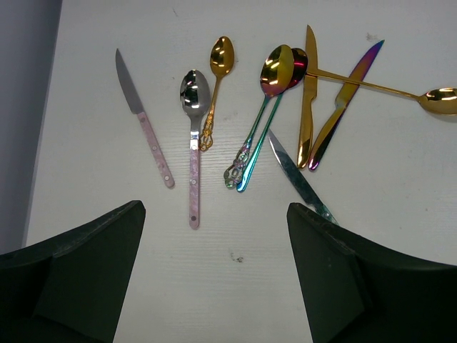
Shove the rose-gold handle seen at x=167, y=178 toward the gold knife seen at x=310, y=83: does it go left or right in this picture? Right
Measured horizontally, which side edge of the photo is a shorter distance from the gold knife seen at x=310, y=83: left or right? Right
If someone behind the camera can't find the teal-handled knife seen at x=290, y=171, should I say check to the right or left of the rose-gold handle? Right
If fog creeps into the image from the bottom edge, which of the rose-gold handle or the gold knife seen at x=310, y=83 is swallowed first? The rose-gold handle
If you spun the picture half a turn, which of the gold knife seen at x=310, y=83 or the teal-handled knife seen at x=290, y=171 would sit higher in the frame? The teal-handled knife
